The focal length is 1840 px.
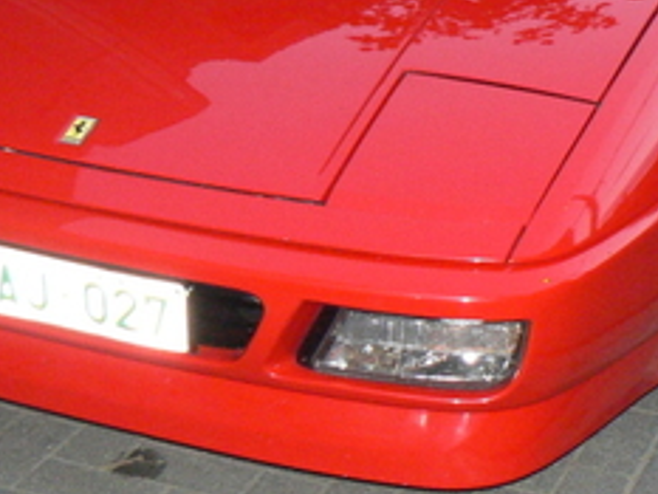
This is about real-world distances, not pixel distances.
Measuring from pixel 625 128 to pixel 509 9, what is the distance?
411 mm

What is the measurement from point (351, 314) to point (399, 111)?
399mm

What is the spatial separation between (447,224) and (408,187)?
4.1 inches

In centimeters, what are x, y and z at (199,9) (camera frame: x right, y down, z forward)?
(-24, -44, 344)

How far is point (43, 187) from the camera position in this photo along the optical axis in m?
3.09

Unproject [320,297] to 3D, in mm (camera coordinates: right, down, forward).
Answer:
(-13, 79, 2903)

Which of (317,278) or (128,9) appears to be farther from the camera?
(128,9)

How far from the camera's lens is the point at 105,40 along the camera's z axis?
11.1ft

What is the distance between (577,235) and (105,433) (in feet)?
4.09

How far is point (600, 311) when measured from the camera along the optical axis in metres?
3.02

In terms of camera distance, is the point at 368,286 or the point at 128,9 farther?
the point at 128,9

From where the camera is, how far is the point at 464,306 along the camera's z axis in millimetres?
2860

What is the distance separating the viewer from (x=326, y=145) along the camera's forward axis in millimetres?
3093

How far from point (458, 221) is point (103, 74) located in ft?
2.44

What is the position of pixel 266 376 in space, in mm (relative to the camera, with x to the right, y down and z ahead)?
(-99, 209, 3017)

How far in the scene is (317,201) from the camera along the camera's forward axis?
9.83 ft

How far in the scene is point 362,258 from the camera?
291 centimetres

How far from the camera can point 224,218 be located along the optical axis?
2.99 metres

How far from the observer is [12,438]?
3.77m

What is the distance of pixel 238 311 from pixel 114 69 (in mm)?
551
